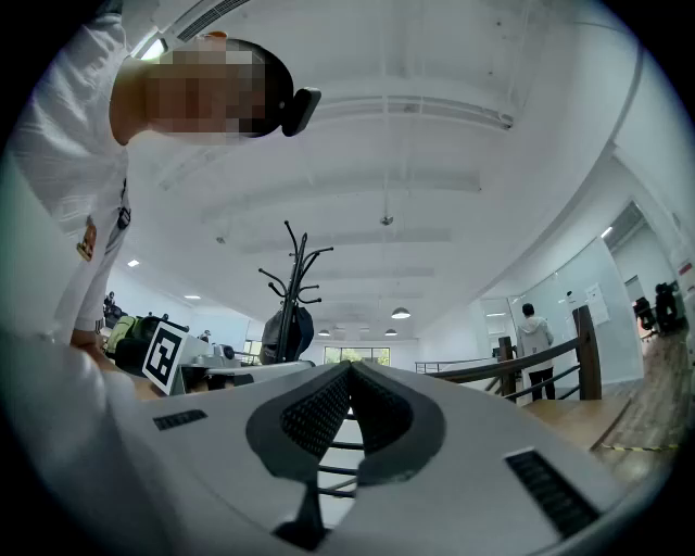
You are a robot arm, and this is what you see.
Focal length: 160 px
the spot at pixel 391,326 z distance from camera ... 6.58 m
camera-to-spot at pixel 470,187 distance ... 2.42 m
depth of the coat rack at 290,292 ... 0.80 m
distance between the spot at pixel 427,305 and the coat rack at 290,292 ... 5.74 m
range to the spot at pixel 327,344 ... 6.98 m
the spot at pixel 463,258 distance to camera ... 3.32 m
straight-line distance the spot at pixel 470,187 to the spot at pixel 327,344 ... 7.27 m
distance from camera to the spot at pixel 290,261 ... 4.47 m
